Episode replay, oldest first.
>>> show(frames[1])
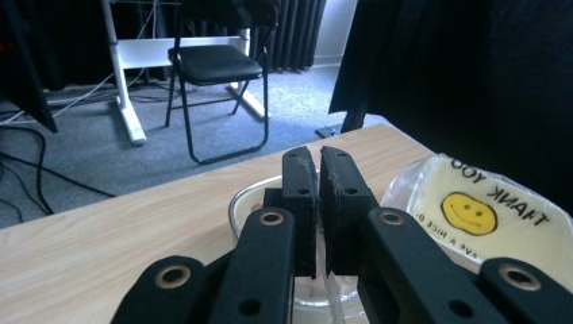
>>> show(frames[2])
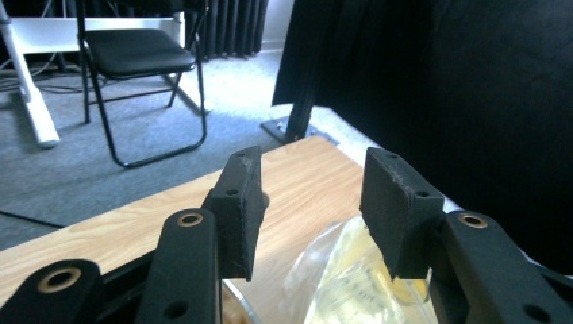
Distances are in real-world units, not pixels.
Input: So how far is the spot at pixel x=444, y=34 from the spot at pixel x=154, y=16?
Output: 60.0 inches
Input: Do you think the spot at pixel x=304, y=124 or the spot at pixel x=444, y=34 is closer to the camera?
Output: The spot at pixel x=444, y=34
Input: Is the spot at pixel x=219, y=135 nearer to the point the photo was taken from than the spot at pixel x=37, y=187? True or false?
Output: False
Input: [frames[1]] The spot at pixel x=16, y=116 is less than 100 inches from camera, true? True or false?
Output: True
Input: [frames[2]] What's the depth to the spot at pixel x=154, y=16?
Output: 66.5 inches
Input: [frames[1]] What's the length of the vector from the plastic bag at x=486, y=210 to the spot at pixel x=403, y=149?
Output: 11.9 inches
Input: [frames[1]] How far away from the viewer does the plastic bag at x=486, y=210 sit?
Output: 14.4 inches
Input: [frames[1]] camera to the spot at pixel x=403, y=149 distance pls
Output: 25.7 inches
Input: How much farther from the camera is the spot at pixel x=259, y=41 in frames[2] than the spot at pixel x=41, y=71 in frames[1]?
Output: 32.4 inches
